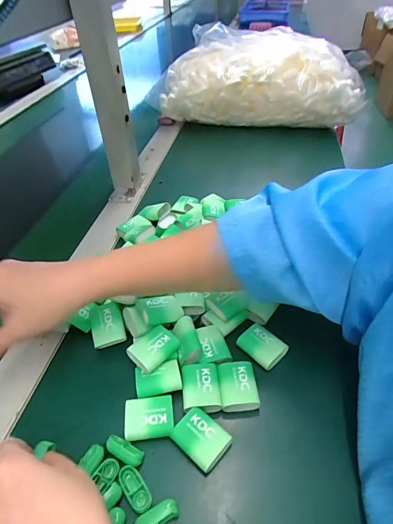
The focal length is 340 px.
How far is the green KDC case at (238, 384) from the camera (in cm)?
32.3
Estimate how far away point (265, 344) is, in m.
0.345
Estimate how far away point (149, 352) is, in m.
0.327
